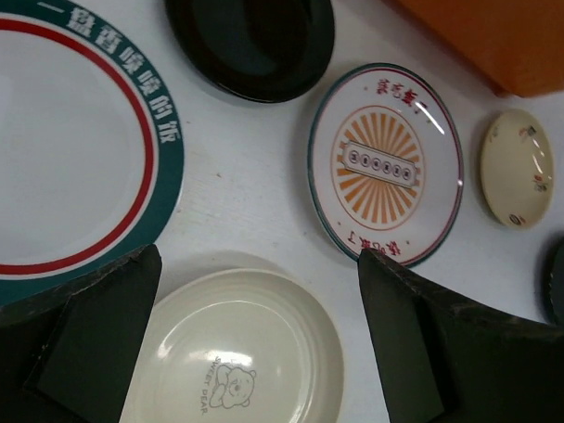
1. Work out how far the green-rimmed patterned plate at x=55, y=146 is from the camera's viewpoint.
The depth is 23.5 cm.
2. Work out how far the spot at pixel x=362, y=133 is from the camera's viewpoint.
The depth is 36.1 cm.
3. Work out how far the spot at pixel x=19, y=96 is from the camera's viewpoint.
The depth is 22.7 cm.
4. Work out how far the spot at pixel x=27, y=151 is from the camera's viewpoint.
The depth is 22.7 cm.
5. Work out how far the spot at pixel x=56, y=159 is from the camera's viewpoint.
The depth is 23.5 cm.
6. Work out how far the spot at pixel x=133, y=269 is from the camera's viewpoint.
The depth is 12.3 cm.
